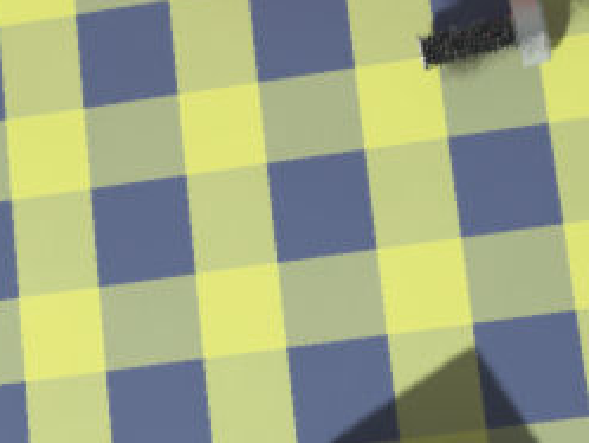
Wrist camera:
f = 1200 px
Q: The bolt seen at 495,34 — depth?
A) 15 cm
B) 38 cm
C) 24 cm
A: C)
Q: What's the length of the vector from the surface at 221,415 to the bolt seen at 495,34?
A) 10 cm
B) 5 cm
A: A)
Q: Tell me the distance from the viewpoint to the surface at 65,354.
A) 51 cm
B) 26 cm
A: B)
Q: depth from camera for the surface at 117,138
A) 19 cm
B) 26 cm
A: B)
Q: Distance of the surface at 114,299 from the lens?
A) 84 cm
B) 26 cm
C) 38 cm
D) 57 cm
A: B)
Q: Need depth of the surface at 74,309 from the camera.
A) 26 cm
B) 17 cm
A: A)
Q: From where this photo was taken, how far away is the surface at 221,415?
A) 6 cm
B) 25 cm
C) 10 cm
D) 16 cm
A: B)
